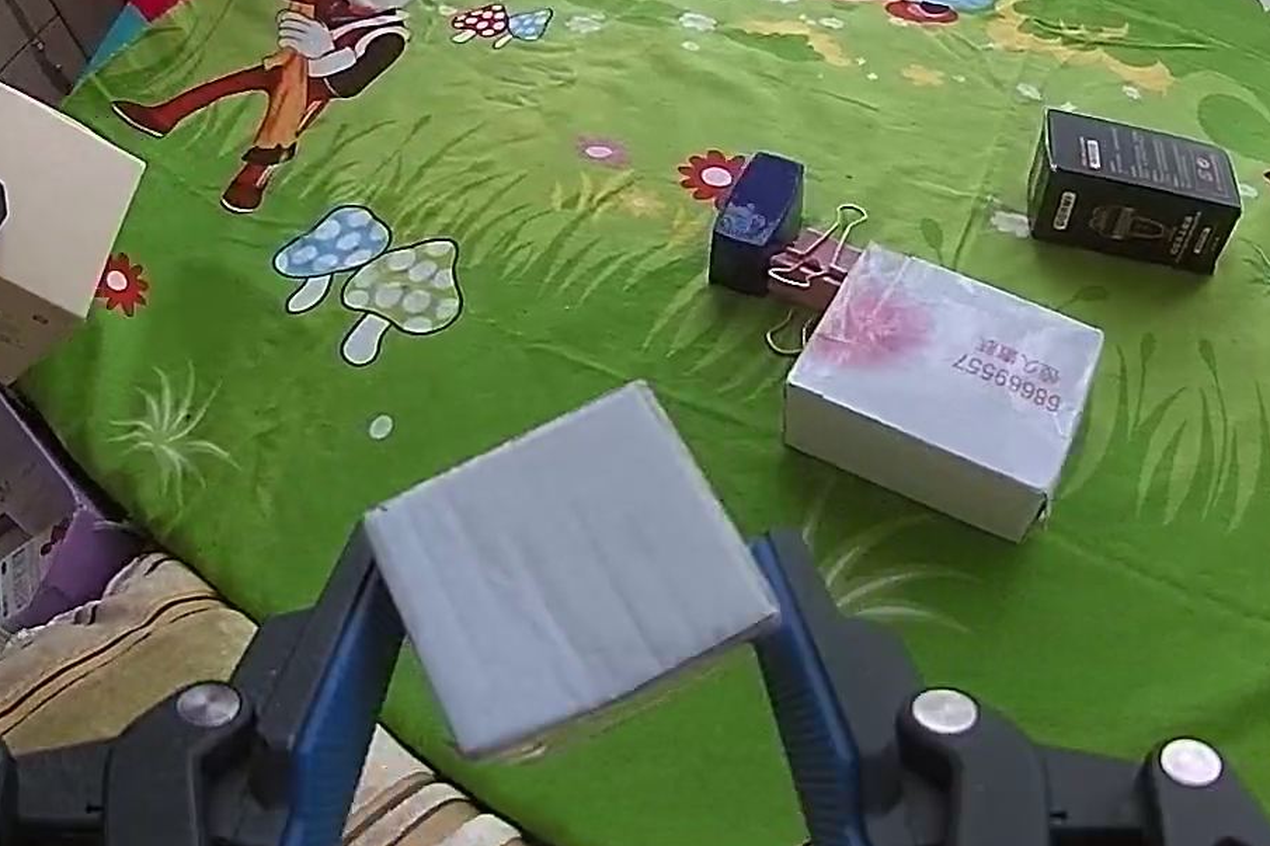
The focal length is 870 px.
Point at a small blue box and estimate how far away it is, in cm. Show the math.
Position in the image: (758, 225)
Opposite edges: (736, 291), (779, 155)
Span in the image = √((779 − 736)² + (291 − 155)²) = 143 px
True span ≈ 5.5 cm
Distance from the camera = focal length × true span / span in the image = 870 × 5.5 / 143 = 33.5 cm
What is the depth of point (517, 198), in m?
0.376
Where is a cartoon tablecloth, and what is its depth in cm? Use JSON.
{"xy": [849, 77], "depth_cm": 39.2}
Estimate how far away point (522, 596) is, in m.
0.092
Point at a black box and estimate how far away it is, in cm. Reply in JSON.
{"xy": [1137, 190], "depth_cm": 27.0}
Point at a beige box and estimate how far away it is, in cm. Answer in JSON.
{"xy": [28, 253], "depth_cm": 18.5}
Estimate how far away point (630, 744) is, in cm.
22.7
